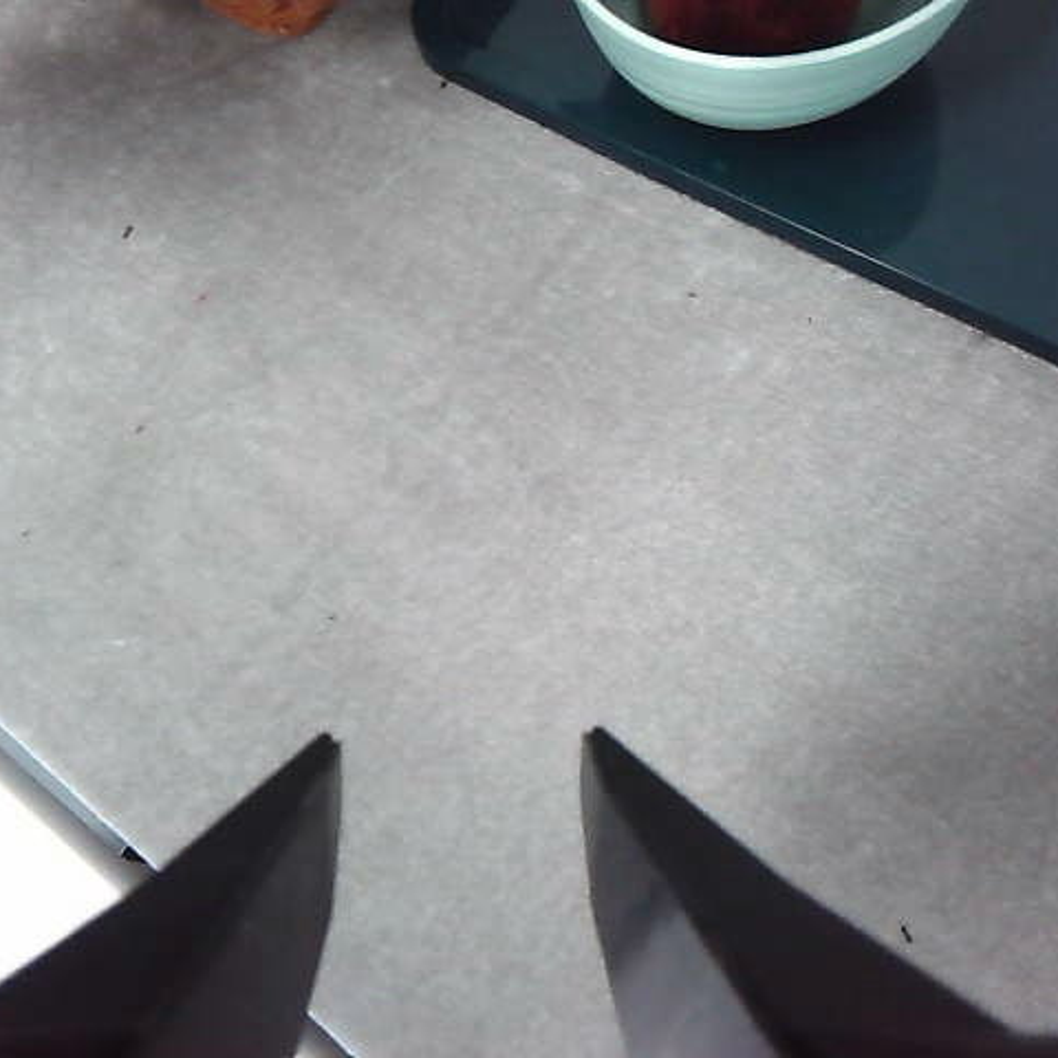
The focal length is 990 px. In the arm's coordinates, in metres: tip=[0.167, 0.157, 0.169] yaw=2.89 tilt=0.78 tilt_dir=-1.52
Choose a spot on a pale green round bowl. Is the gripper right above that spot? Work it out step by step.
Pale green round bowl: pixel (807, 87)
Spot straight below the gripper: (614, 841)
Offset right in the image ~ 0.064 m
Offset up in the image ~ 0.177 m
Image right, in the arm's axes = (cos(yaw), sin(yaw)) = (cos(2.89), sin(2.89)) = (-0.969, 0.249)
Image up, in the arm's axes = (-sin(yaw), cos(yaw)) = (-0.249, -0.969)
Move = offset right * image right + offset up * image up = 0.064 * (-0.969, 0.249) + 0.177 * (-0.249, -0.969) = (-0.106, -0.156) m
Target = tip + move = (0.167, 0.157) + (-0.106, -0.156) = (0.061, 0.001) m
Distance to move = sqrt((-0.106)**2 + (-0.156)**2) = 0.189 m
Lined up (within 0.02 m)? 0.189 >= 0.02, so no
